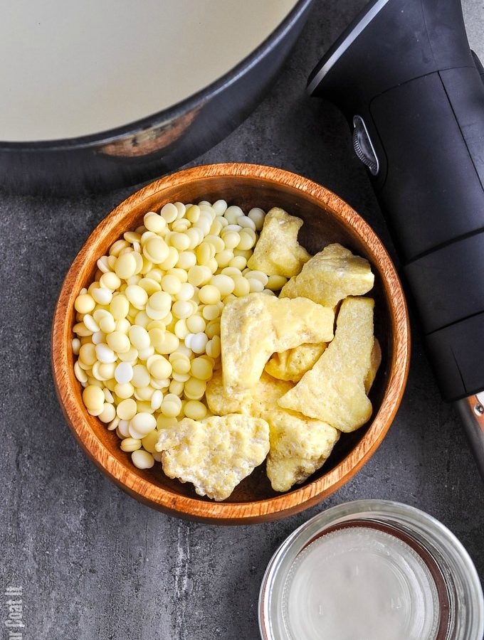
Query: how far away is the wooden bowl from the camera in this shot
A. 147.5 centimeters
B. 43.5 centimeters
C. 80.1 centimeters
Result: B. 43.5 centimeters
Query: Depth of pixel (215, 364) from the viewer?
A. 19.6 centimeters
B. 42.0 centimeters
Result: B. 42.0 centimeters
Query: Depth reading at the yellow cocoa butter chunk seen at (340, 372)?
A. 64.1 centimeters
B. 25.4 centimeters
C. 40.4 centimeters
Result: C. 40.4 centimeters
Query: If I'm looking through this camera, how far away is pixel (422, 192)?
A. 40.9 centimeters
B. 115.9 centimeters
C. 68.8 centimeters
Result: A. 40.9 centimeters
